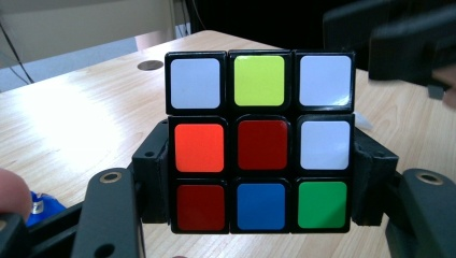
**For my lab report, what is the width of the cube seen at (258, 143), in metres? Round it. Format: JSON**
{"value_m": 0.06}

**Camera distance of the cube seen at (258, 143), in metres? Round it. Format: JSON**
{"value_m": 0.08}

